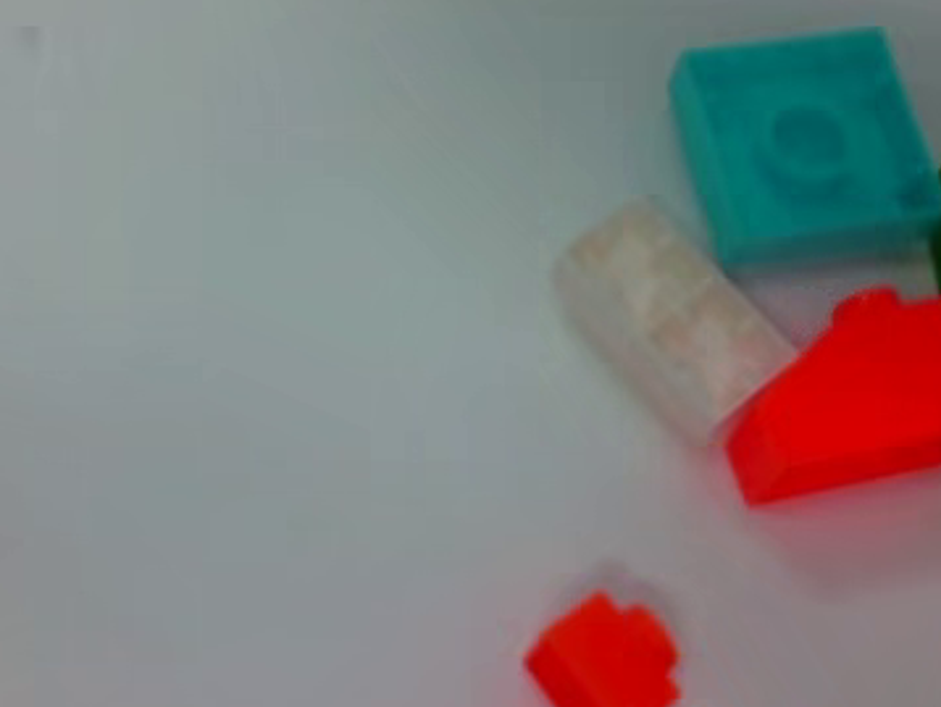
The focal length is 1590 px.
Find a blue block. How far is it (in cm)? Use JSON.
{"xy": [800, 132], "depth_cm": 23.0}
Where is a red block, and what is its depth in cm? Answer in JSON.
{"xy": [887, 395], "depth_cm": 20.9}
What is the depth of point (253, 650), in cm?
20.1
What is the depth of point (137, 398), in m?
0.214
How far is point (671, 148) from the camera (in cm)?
24.0
